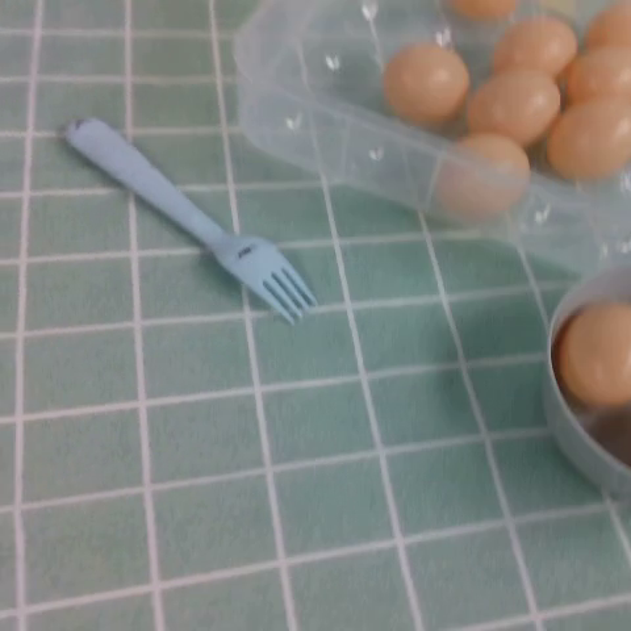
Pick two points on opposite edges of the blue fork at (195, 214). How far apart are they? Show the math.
Real size ~ 14.2 cm
Edge pixels: (79, 121), (311, 307)
Size in the image = sqrt((311 - 79)**2 + (307 - 121)**2) = 297 px
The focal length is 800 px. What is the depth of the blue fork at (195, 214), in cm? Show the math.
Distance = focal length * real size / size in the image = 800 * 14.2 / 297 = 38.2 cm
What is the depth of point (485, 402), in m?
0.347
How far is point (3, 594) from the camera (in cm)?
28.6
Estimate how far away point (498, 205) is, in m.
0.376
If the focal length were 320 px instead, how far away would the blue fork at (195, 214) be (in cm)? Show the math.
Distance = focal length * real size / size in the image = 320 * 14.2 / 297 = 15.3 cm
